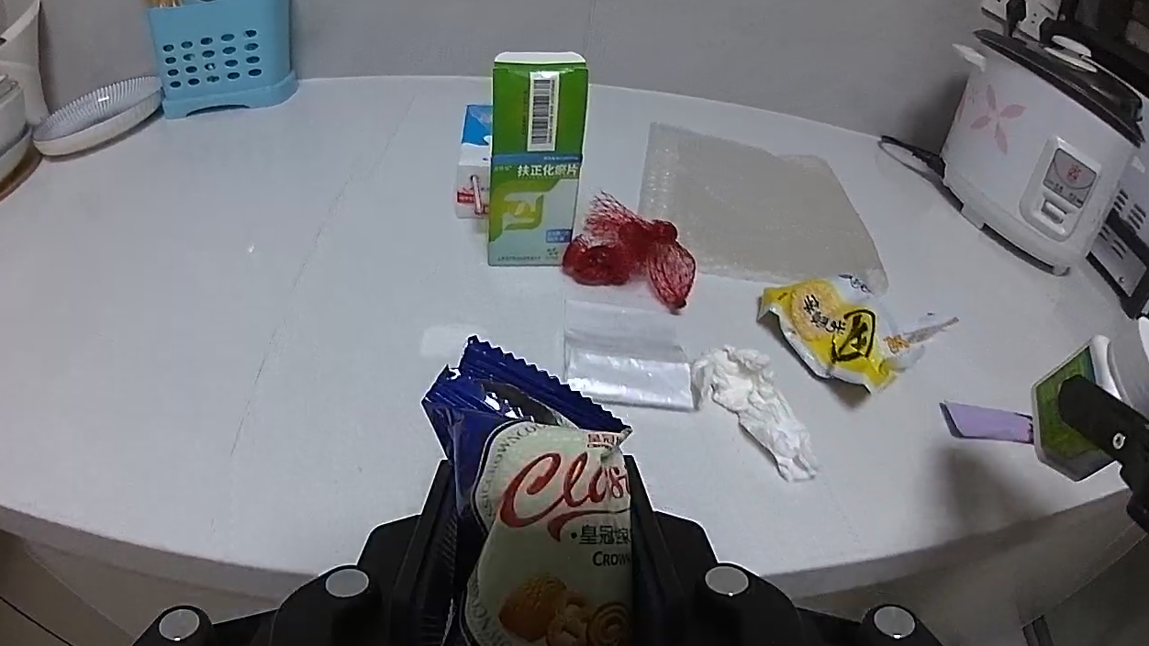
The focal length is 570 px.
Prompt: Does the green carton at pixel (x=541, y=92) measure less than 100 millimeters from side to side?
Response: Yes.

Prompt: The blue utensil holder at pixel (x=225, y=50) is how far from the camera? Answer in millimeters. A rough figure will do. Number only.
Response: 457

